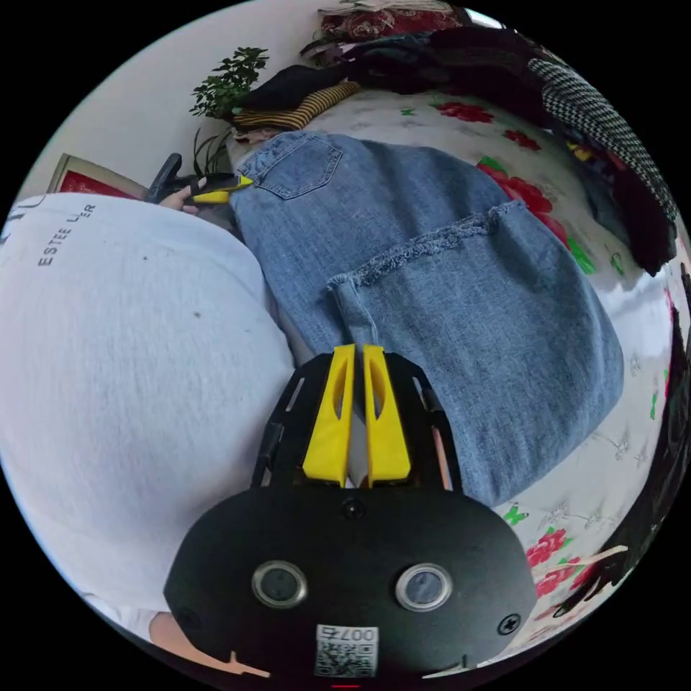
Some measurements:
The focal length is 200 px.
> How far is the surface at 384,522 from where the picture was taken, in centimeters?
4.0 cm
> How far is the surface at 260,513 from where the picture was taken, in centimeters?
4.1 cm
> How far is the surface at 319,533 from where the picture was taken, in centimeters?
3.8 cm
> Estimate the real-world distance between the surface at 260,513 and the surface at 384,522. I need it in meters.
0.033 m
